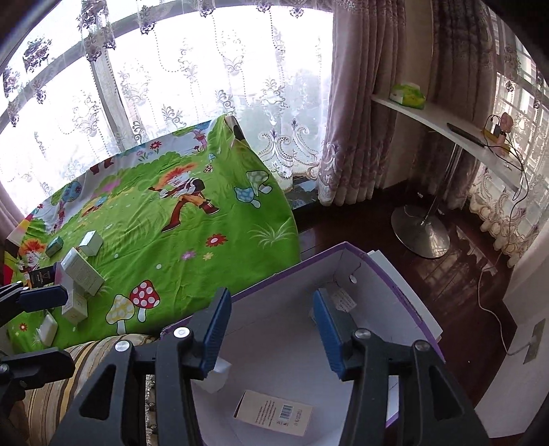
Q1. Determine whether the spot at pixel column 416, row 200 is positioned at a distance of less than 0.82 meters from the camera.
A1. nope

Q2. Pick the nearer of the spot at pixel column 341, row 75 and the spot at pixel column 240, row 273.
A2. the spot at pixel column 240, row 273

Q3. I'd like to know which is nearer the camera: the spot at pixel column 331, row 137 or the spot at pixel column 235, row 397.
A3. the spot at pixel column 235, row 397

Q4. Along the viewing direction, how far away is the spot at pixel column 191, row 302 in m?
A4. 0.270 meters

Q5. Say the depth of the spot at pixel column 360, row 124. Answer in m.
A5. 0.762 meters

Q6. Tell me the distance between the spot at pixel column 341, row 75 and the spot at pixel column 360, row 124. Answer in m.
A6. 0.237 meters

